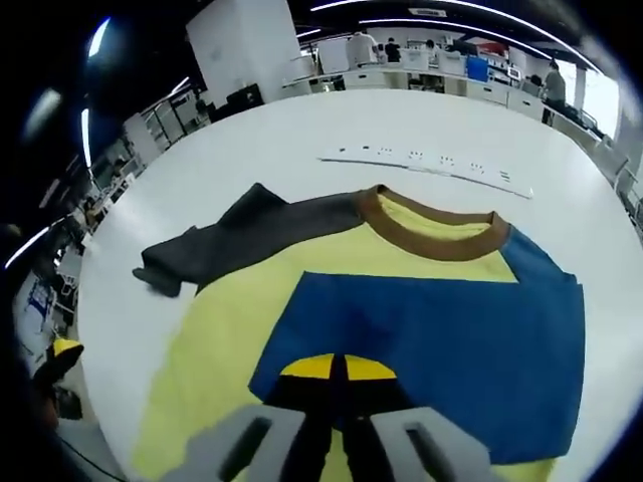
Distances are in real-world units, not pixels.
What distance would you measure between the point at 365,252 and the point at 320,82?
351.6cm

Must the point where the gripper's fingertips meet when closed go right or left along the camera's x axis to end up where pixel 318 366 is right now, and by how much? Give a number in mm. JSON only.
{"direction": "left", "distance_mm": 18}

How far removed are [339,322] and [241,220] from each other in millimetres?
136

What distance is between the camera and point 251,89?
1.68 meters

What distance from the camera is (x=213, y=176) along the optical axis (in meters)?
0.34

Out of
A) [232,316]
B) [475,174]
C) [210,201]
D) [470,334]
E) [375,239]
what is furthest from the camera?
[210,201]

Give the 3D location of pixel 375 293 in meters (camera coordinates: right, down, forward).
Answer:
(0.028, 0.024, 0.138)

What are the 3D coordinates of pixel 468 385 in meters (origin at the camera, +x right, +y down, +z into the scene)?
(0.079, 0.074, 0.088)

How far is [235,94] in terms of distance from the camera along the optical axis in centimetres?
168.0

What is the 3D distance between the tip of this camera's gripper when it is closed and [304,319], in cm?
3.4

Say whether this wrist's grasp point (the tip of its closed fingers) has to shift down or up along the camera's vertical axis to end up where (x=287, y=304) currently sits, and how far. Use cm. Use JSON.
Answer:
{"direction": "up", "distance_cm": 2.2}

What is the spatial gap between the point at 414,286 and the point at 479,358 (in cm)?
6.7

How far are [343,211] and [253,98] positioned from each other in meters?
2.50

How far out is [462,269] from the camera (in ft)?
0.44

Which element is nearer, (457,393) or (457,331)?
(457,393)

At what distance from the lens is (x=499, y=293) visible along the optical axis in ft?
0.38

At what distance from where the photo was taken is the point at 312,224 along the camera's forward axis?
0.626 feet

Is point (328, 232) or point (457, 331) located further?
point (328, 232)

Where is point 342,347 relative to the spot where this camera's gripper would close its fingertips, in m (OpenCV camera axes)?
(-0.006, -0.001, -0.007)

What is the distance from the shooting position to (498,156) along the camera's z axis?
22.4cm

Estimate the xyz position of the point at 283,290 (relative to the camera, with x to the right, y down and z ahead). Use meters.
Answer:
(-0.037, 0.025, 0.152)

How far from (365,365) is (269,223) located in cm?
15.7

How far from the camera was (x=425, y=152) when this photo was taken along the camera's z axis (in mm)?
246

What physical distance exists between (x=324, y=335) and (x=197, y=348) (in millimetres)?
106

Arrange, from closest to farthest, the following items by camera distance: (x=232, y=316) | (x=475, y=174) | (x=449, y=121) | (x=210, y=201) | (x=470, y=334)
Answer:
1. (x=470, y=334)
2. (x=232, y=316)
3. (x=475, y=174)
4. (x=210, y=201)
5. (x=449, y=121)

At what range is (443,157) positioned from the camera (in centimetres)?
23.3
